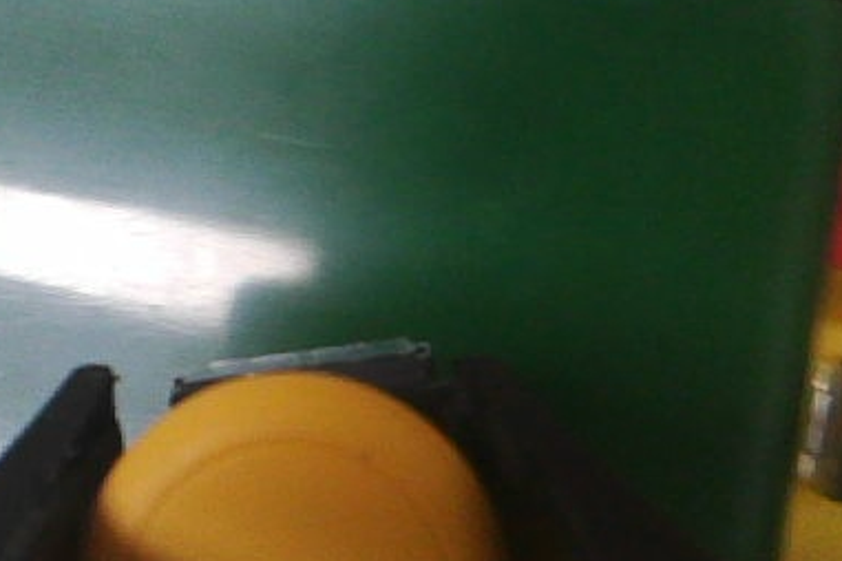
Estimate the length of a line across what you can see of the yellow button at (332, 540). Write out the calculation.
Real span ≈ 3.4 cm
Opposite edges: (89, 540), (500, 540)
Span in pixels = 500 − 89 = 411 px
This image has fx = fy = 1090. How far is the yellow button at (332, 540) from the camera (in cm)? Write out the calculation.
Distance = focal length × real span ÷ span in pixels = 1090 × 3.4 ÷ 411 = 9.0 cm
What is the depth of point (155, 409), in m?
0.227
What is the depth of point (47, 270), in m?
0.232
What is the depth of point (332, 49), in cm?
23.7
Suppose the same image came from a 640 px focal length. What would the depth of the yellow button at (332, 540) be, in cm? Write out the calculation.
Distance = focal length × real span ÷ span in pixels = 640 × 3.4 ÷ 411 = 5.3 cm
